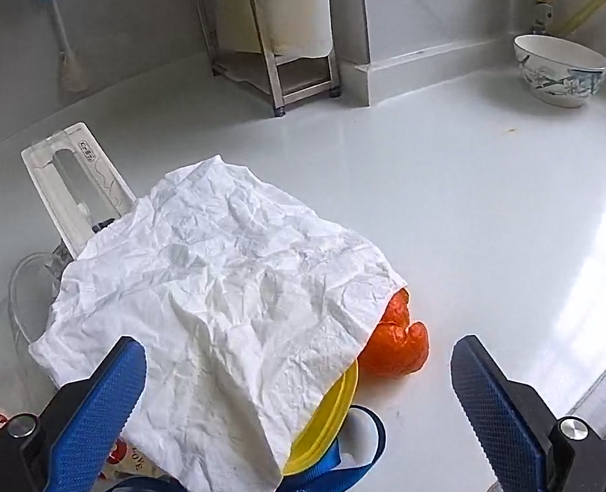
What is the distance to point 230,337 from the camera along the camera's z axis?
0.139 metres

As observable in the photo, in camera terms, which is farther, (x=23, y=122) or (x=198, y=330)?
(x=23, y=122)

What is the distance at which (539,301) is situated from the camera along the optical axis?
0.665 ft

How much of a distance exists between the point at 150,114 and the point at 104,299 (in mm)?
392

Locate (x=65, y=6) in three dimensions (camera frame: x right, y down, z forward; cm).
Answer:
(-30.7, -30.9, 38.9)

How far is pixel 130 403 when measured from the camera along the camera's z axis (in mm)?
99

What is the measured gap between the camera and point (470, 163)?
0.305 meters

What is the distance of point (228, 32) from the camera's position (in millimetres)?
445

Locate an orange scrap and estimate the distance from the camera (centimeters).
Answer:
(394,339), 16.4 centimeters

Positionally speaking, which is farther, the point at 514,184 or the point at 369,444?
the point at 514,184

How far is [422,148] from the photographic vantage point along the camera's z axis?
0.329 meters

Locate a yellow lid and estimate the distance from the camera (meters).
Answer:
(328, 424), 0.146 meters

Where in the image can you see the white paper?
(224, 299)

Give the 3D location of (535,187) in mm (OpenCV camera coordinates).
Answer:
(180, -45, 274)

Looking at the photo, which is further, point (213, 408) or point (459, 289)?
point (459, 289)

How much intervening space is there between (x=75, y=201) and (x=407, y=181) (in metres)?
0.234

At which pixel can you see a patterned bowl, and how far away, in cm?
[559, 69], 32.1 cm

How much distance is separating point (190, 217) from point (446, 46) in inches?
14.87

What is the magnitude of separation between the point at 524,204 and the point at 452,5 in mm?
277

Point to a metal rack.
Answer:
[263, 56]

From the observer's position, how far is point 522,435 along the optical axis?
0.069 metres

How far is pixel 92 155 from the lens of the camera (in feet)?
0.803
